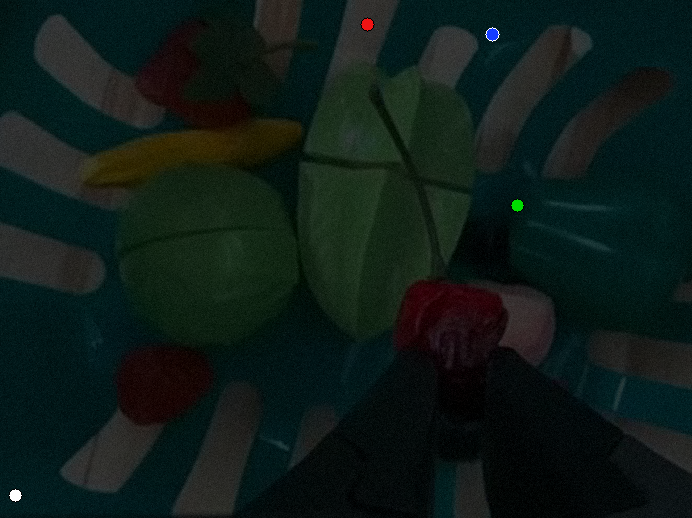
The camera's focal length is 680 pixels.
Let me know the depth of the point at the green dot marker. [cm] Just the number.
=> 21.5
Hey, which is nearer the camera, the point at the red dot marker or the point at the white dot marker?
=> point at the white dot marker
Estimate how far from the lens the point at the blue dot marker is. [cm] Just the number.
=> 18.6
